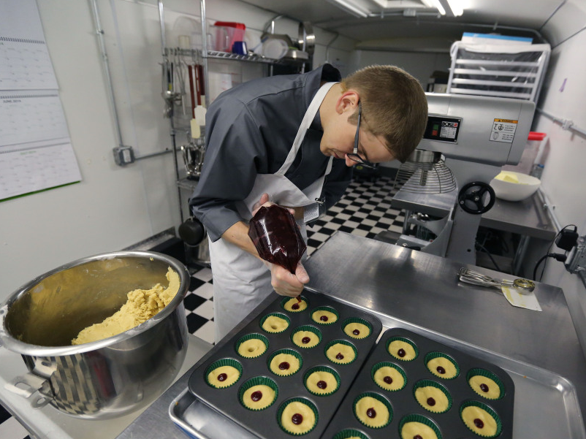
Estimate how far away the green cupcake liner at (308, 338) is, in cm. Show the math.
Opposite edges: (291, 336), (322, 336)
Physical size: about 9.4 cm
Size in the image = 322 - 291 = 31 px
Focal length: about 320 px
Distance = focal length * physical size / size in the image = 320 * 9.4 / 31 = 97.0 cm
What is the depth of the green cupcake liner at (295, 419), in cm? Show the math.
Opposite edges: (277, 416), (317, 416)
Physical size: about 9.4 cm
Size in the image = 317 - 277 = 40 px
Distance = focal length * physical size / size in the image = 320 * 9.4 / 40 = 75.2 cm
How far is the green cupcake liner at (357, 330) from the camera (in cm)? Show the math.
Opposite edges: (341, 328), (372, 328)
Physical size: about 9.9 cm
Size in the image = 372 - 341 = 31 px
Distance = focal length * physical size / size in the image = 320 * 9.9 / 31 = 102.2 cm
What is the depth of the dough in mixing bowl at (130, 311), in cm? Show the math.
Opposite edges: (72, 345), (180, 278)
Physical size: about 38.4 cm
Size in the image = sqrt((180 - 72)^2 + (345 - 278)^2) = 127 px
Distance = focal length * physical size / size in the image = 320 * 38.4 / 127 = 96.8 cm
